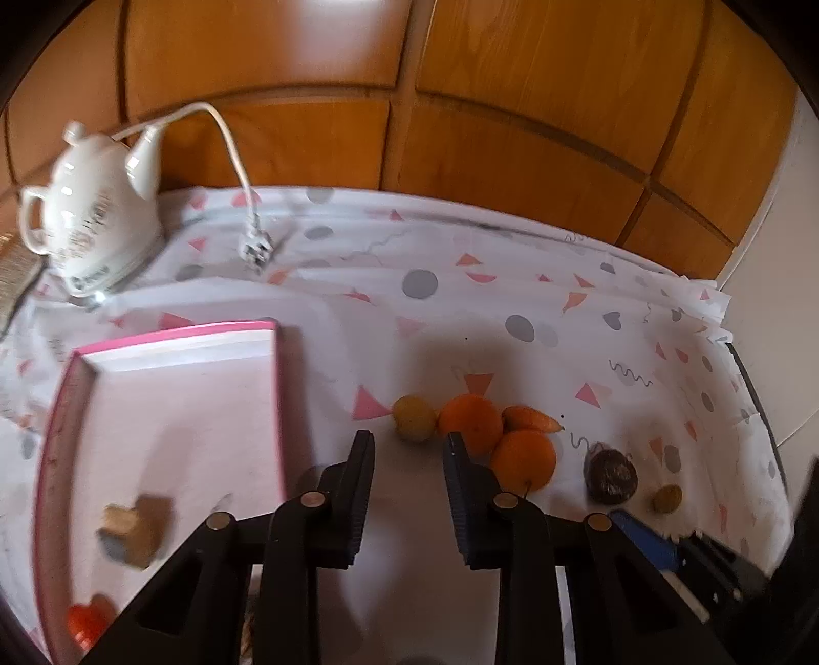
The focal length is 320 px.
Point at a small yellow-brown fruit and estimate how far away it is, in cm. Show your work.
Location: (413, 416)
Edges: (410, 395), (420, 442)
Size in pixels = sqrt((420 - 410)**2 + (442 - 395)**2) = 48 px
Actual size ~ 2.9 cm
Distance = focal length * actual size / size in pixels = 320 * 2.9 / 48 = 19.3 cm
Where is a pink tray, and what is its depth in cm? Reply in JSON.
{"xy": [166, 419], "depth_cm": 15.9}
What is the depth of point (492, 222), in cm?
37.1
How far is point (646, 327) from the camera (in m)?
0.316
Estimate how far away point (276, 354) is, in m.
0.181
